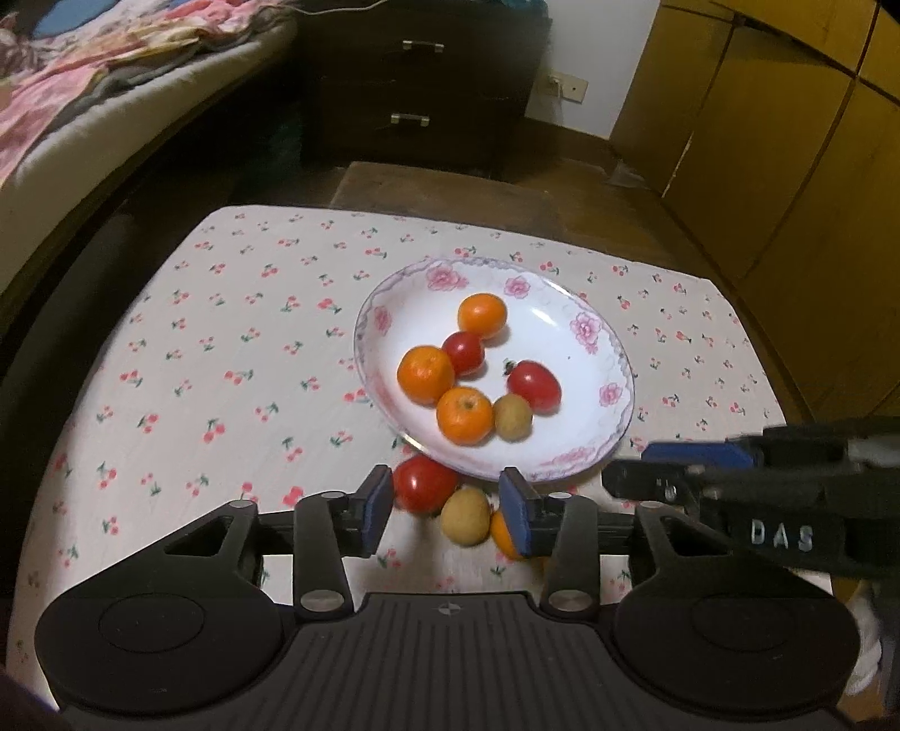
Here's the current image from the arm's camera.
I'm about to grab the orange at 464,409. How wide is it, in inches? 1.3 inches.
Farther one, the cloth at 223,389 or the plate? The plate.
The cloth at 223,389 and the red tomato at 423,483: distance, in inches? 5.6 inches.
